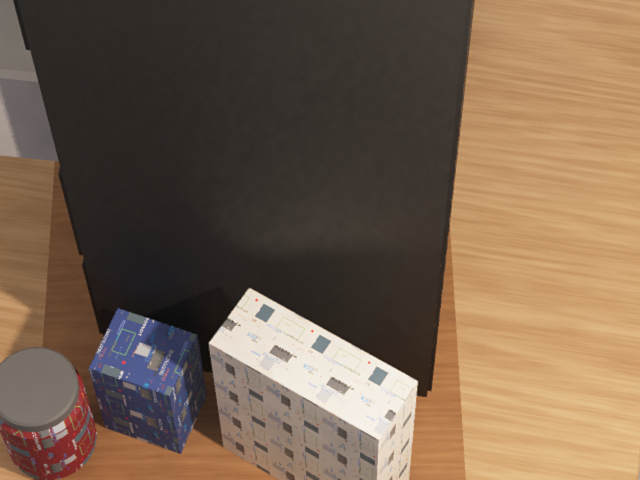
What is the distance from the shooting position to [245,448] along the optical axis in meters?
1.572

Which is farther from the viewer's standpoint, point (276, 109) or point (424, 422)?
point (424, 422)

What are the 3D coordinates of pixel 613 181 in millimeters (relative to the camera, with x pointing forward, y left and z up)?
(1742, -286, 57)

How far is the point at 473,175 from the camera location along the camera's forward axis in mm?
1747

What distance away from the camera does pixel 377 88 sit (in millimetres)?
1211

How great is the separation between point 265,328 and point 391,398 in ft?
0.384

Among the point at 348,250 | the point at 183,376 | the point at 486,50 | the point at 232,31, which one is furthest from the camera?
the point at 486,50

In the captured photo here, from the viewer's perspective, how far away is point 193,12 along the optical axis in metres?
1.164

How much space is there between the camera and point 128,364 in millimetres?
1508

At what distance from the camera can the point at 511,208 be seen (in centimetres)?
172.8

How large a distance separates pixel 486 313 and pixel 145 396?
0.348m

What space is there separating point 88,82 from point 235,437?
43.1cm

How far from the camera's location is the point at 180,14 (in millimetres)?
1168

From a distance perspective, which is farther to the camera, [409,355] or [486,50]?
[486,50]

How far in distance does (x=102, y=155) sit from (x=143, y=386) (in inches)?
9.76

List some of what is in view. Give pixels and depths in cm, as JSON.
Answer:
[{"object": "jar", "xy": [45, 414], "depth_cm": 149.5}]

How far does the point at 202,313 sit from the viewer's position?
1.540 m

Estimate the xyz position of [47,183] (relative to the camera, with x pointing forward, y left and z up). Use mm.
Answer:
(1747, 266, 55)
